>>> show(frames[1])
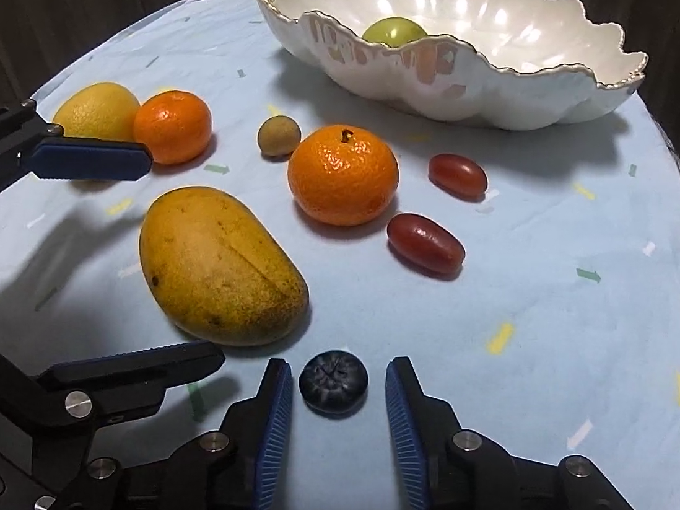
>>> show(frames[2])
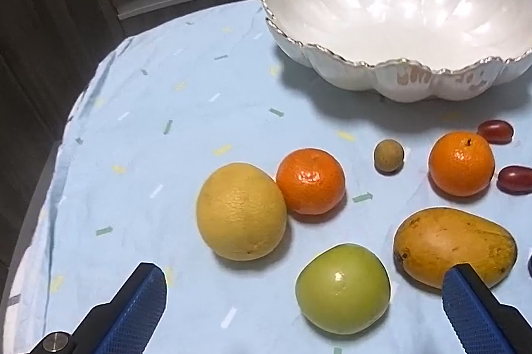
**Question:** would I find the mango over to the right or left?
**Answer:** right

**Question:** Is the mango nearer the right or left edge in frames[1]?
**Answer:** left

